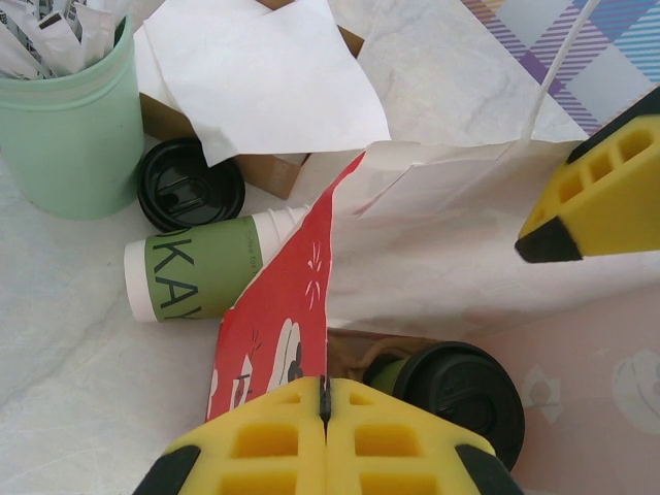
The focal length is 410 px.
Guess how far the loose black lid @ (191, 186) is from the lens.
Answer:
Depth: 36 centimeters.
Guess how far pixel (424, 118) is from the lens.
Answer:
Depth: 52 centimeters.
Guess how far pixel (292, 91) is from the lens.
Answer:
Depth: 41 centimeters.
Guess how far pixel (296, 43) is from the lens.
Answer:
Depth: 44 centimeters.
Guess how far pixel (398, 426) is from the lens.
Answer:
Depth: 7 centimeters.
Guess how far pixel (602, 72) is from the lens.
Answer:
Depth: 63 centimeters.
